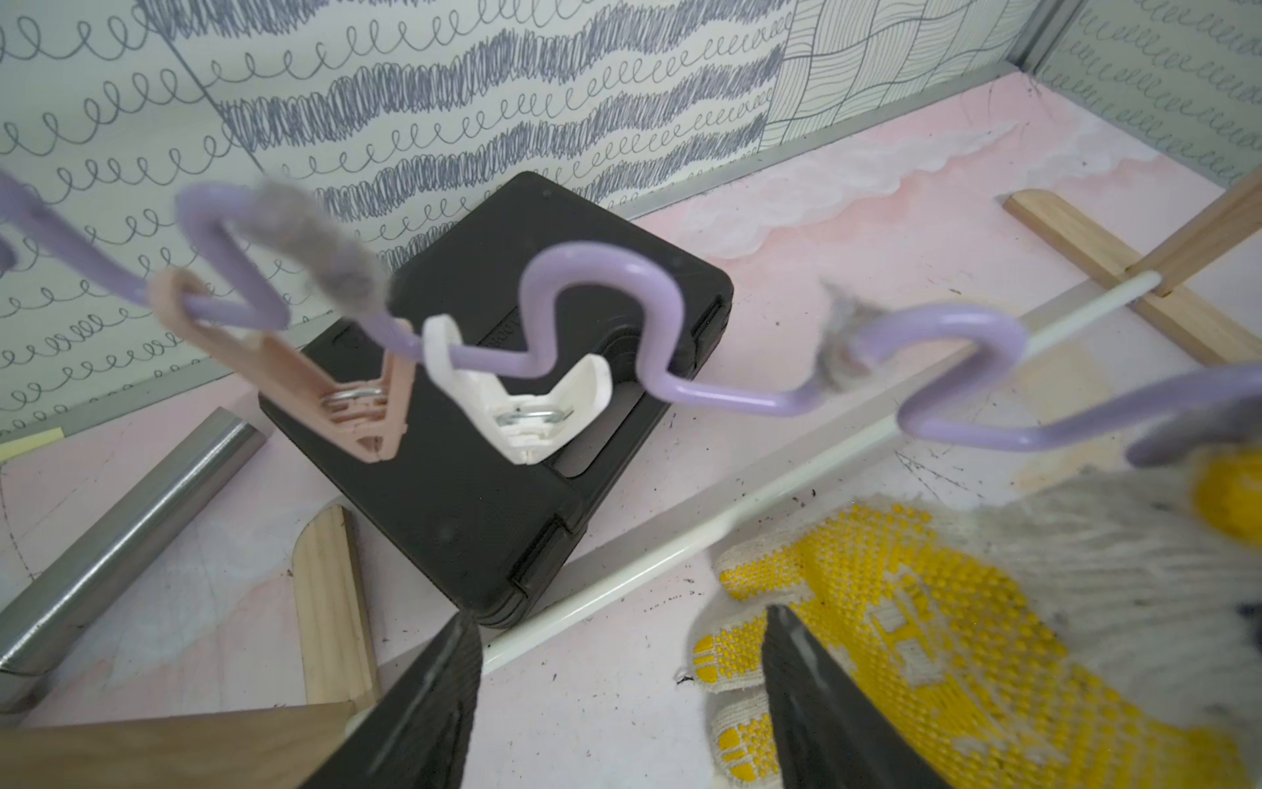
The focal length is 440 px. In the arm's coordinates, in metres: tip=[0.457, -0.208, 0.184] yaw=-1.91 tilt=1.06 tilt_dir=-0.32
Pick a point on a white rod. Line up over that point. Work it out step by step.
White rod: pixel (514, 642)
Spot straight below the gripper: (632, 675)
Offset right in the picture ≈ -0.057 m
Offset up in the picture ≈ 0.013 m
Picture right, in the arm's axes = (cos(yaw), sin(yaw)) = (cos(-1.91), sin(-1.91)) = (-0.333, -0.943)
Picture up, in the arm's axes = (-sin(yaw), cos(yaw)) = (0.943, -0.333)
Move = offset right × picture right + offset up × picture up = -0.057 × (-0.333, -0.943) + 0.013 × (0.943, -0.333) = (0.031, 0.049) m
Target = tip + move = (0.457, -0.208) + (0.031, 0.049) = (0.488, -0.159) m
Distance to move = √(0.031² + 0.049²) = 0.058 m
Lined up before moving (within 0.02 m)? 0.058 ≥ 0.02, so no
